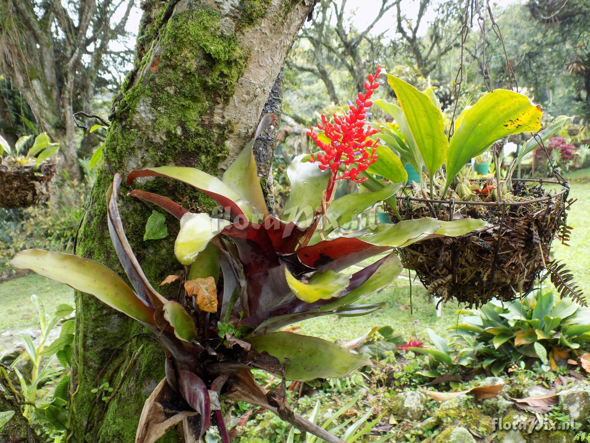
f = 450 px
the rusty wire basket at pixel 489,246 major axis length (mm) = 336
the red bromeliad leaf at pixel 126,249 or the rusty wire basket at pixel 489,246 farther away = rusty wire basket
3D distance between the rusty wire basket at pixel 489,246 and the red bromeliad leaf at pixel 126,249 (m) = 0.659
